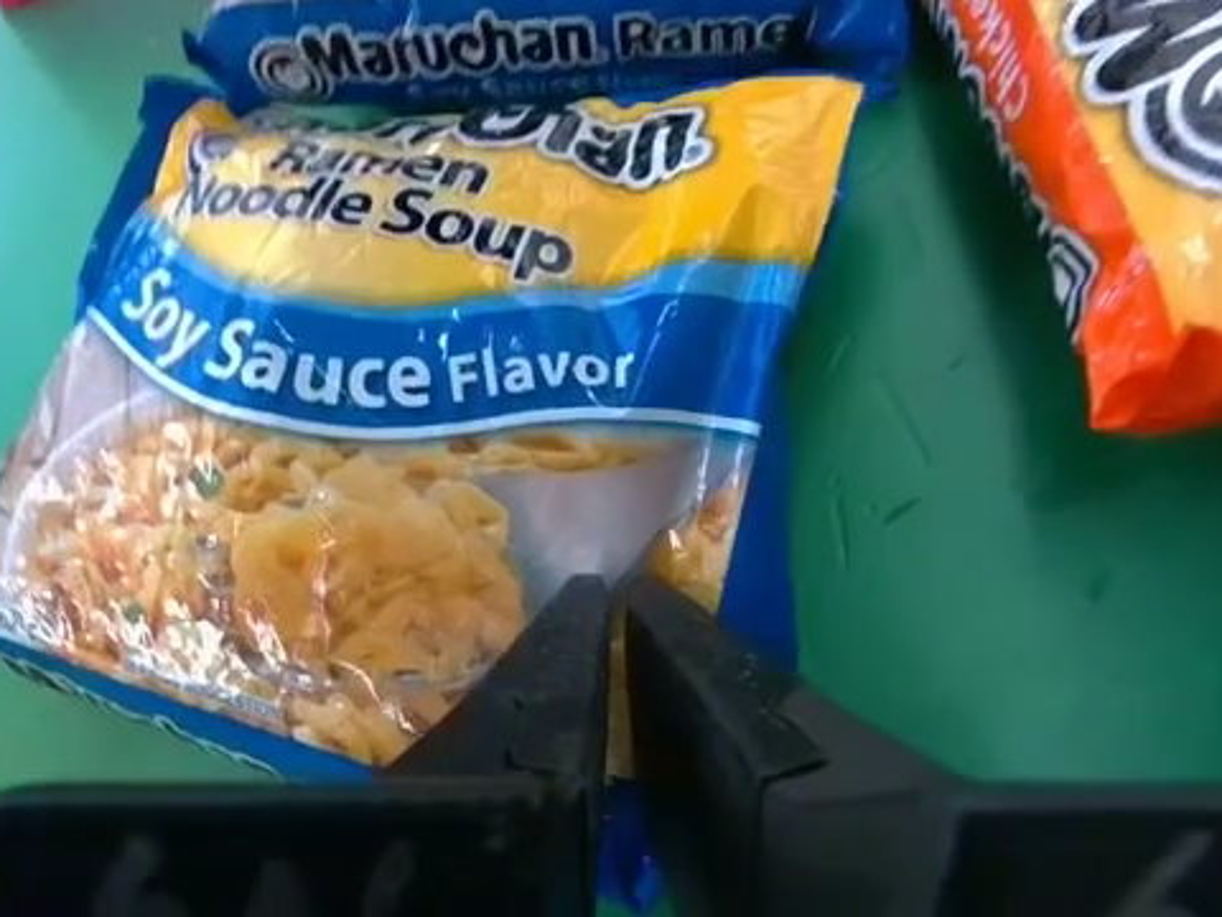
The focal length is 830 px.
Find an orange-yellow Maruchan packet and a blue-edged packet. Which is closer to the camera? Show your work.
Orange-yellow Maruchan packet: pixel (1164, 105), depth ≈ 9.0 cm
Blue-edged packet: pixel (413, 54), depth ≈ 15.0 cm
Comparison: 9.0 < 15.0
Closer to the camera: orange-yellow Maruchan packet
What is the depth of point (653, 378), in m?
0.10
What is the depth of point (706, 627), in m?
0.09
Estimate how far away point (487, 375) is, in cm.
10.7
